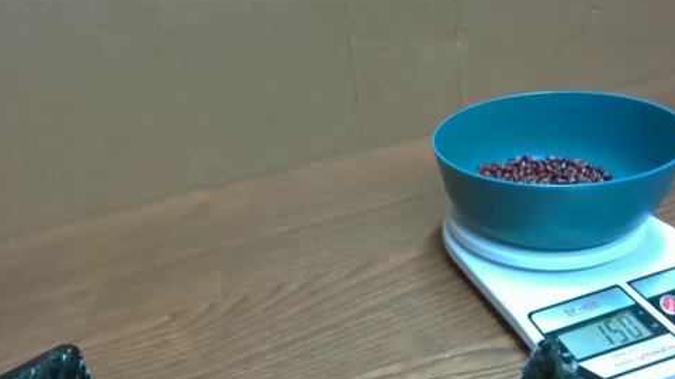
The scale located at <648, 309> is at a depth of 28.8 cm.
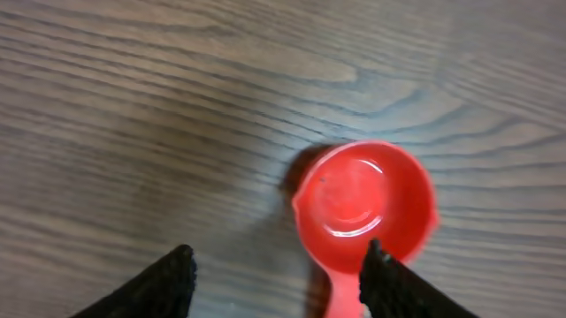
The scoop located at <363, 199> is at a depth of 15.2 cm.
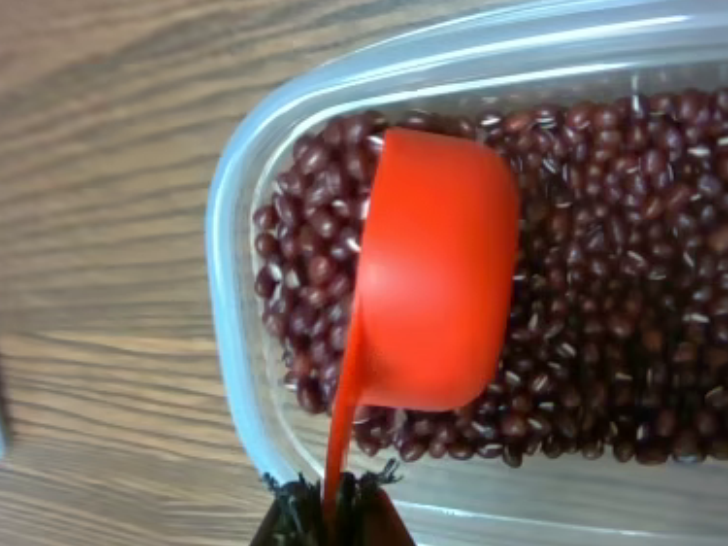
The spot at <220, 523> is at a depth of 26.2 cm.
